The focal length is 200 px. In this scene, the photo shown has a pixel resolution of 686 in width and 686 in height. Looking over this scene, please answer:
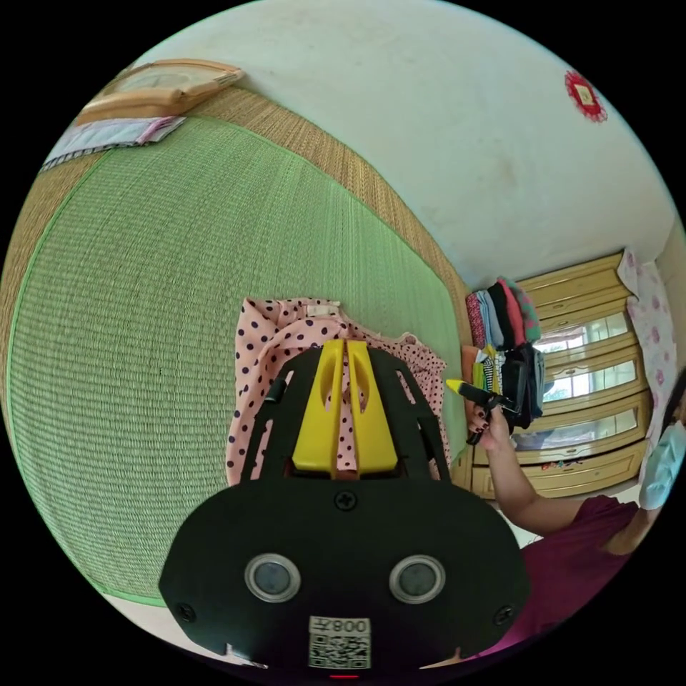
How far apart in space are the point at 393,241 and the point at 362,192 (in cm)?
16.7

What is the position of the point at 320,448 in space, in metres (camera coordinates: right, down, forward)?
(-0.009, 0.035, 0.066)

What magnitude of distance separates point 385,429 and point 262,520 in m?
0.053

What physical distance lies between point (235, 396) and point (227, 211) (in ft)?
0.767

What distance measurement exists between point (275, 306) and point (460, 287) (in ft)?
4.258

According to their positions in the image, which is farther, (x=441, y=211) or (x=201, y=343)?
(x=441, y=211)

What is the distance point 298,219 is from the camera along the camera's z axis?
0.286 m

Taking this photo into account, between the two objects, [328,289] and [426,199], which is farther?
[426,199]

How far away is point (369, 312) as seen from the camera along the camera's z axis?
1.235 ft

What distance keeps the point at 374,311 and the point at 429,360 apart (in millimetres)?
176

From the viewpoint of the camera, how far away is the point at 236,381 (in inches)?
7.23

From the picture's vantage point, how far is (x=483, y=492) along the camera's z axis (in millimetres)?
1218

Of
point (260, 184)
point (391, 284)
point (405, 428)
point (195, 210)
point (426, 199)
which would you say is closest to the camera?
point (405, 428)

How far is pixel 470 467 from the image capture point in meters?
1.346

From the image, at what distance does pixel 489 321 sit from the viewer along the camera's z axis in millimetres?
1056

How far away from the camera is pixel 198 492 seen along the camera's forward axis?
0.438ft

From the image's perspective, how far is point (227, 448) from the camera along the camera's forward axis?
0.494 ft

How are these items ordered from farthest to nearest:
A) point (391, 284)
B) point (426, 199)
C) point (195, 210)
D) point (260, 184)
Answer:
point (426, 199) > point (391, 284) > point (260, 184) > point (195, 210)

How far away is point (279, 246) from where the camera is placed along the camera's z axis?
25.5 centimetres

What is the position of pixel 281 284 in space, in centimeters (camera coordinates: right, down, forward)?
(-8.3, -8.7, 25.1)

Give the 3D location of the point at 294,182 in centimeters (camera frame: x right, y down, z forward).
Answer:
(-9.3, -30.8, 28.8)

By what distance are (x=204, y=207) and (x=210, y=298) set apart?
0.129 m
